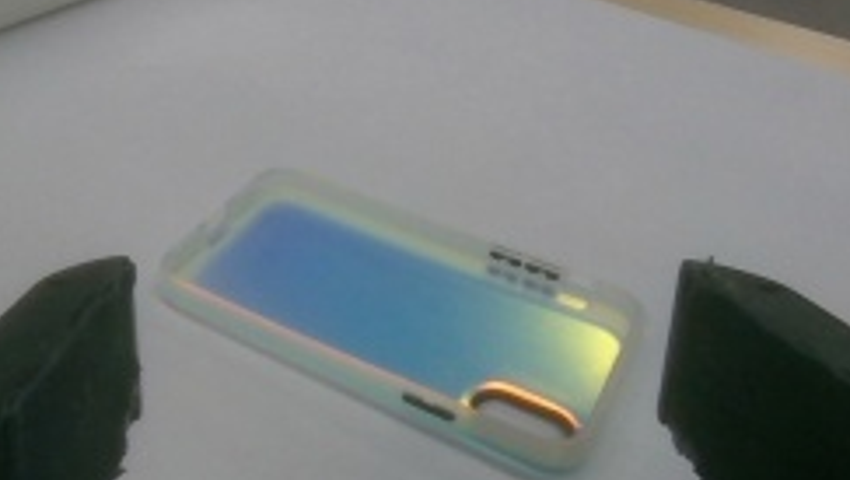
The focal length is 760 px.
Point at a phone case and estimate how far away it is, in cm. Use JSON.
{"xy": [428, 317], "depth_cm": 24.4}
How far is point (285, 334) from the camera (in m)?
0.238
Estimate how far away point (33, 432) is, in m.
0.068
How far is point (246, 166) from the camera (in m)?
0.305
